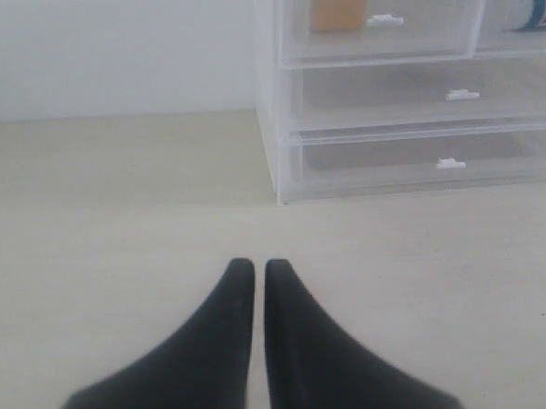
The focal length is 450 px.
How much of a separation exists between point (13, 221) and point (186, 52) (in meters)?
0.28

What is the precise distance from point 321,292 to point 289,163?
0.437 ft

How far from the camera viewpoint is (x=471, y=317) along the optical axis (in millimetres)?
345

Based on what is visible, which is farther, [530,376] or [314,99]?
[314,99]

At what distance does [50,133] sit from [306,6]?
427mm

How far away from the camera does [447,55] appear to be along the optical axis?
1.318ft

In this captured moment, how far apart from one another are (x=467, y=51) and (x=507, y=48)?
0.118 ft

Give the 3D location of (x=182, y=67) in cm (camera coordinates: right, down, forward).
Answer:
(-11.9, -17.9, 58.7)

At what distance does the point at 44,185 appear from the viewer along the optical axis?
20.22 inches

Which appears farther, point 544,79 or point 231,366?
point 544,79

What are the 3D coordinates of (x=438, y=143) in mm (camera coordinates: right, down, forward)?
(167, -62, 461)

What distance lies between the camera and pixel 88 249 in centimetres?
42.0

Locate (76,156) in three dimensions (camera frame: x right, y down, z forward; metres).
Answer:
(-0.247, -0.061, 0.568)

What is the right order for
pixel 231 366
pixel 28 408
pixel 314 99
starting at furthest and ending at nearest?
pixel 314 99, pixel 28 408, pixel 231 366

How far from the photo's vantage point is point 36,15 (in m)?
0.53

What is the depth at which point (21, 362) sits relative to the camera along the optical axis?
0.32 metres

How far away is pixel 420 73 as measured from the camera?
0.41 metres

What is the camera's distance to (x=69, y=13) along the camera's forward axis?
532mm

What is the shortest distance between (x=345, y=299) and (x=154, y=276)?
16.1 centimetres

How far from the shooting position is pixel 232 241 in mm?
424

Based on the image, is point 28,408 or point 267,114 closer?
point 28,408

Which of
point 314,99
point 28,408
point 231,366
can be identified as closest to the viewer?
point 231,366

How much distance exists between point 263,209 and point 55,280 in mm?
199
